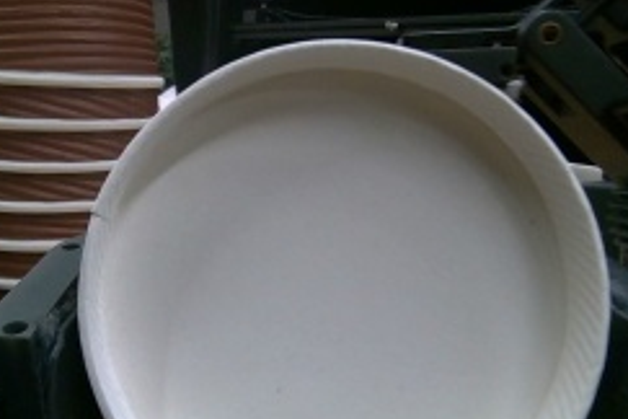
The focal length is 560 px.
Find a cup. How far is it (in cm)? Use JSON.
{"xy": [345, 298], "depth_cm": 8.4}
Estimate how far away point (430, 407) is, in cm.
8.1
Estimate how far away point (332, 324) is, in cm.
8.4
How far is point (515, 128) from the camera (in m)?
0.079
